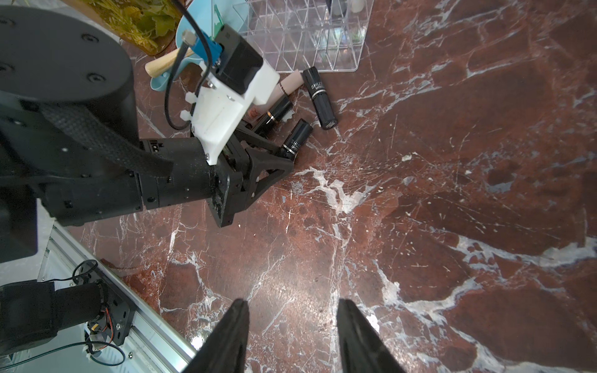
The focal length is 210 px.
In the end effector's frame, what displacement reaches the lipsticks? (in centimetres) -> right: 3.1, up: 6.6, forward: 20.7
